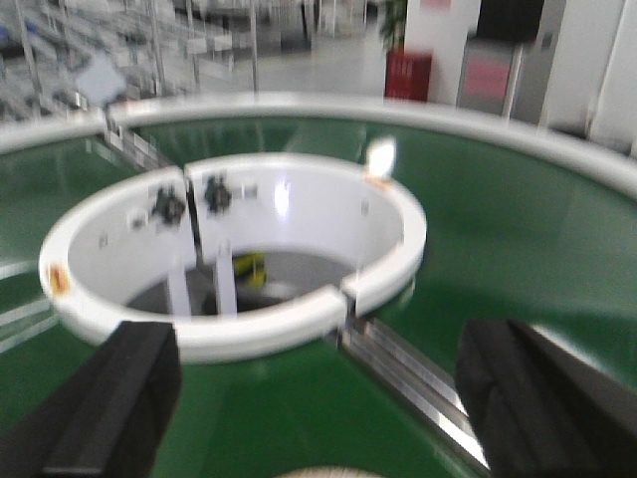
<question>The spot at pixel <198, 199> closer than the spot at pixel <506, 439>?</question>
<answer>no</answer>
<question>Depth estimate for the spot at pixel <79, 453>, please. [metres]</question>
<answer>0.078</answer>
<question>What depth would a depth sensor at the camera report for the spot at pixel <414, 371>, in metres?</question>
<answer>0.606</answer>
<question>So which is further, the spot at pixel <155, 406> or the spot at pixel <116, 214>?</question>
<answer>spot at pixel <116, 214></answer>
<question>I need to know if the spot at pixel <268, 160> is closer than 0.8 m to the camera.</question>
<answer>no</answer>
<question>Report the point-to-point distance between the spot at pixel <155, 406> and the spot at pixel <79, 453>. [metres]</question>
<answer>0.027</answer>
